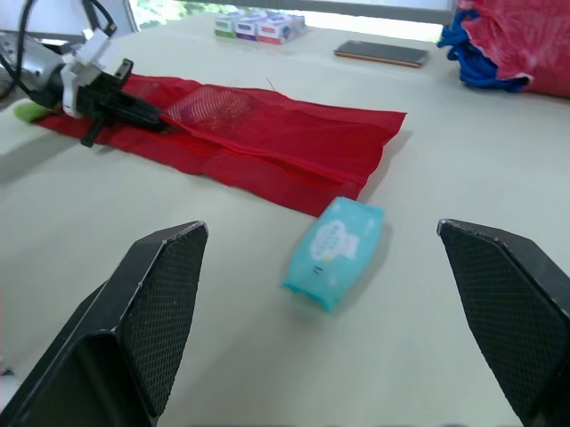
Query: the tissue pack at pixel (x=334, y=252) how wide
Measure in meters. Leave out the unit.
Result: 0.052
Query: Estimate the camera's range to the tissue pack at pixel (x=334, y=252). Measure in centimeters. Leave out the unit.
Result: 25.0
